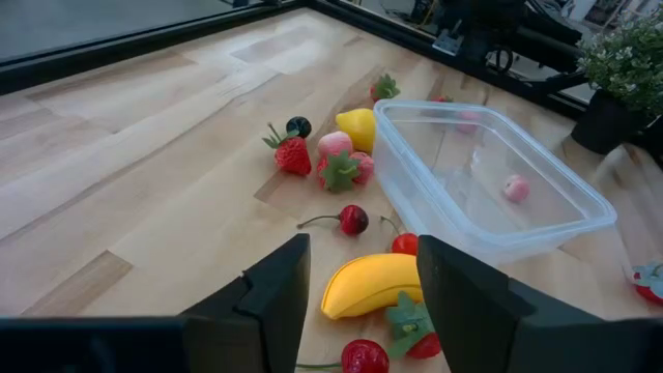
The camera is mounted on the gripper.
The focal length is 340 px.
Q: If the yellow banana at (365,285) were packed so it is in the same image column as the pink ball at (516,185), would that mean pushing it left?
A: no
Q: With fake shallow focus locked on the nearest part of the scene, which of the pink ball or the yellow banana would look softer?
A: the pink ball
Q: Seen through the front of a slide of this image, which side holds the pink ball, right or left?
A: right
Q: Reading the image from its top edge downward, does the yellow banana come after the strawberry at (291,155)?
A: yes
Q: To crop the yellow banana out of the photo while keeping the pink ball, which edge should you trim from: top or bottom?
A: bottom
